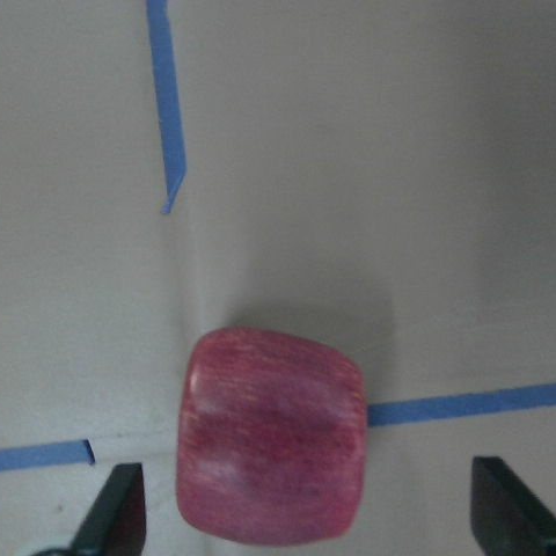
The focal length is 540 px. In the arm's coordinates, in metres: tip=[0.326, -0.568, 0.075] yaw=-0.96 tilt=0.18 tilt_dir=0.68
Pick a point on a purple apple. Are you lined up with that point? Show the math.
Purple apple: at (270, 458)
Going straight down, the gripper lands at: (300, 450)
Offset right in the picture ≈ -0.010 m
Offset up in the picture ≈ -0.002 m
Picture right, in the arm's axes = (cos(yaw), sin(yaw)) = (cos(-0.96), sin(-0.96)) = (0.574, -0.819)
Picture up, in the arm's axes = (-sin(yaw), cos(yaw)) = (0.819, 0.574)
Move = offset right * picture right + offset up * picture up = -0.010 * (0.574, -0.819) + (-0.002) * (0.819, 0.574) = (-0.007, 0.007) m
Goal = tip + move = (0.326, -0.568) + (-0.007, 0.007) = (0.319, -0.561) m
Length of the move = sqrt((-0.007)^2 + 0.007^2) = 0.010 m
Lined up (within 0.02 m)? 0.010 < 0.02, so yes
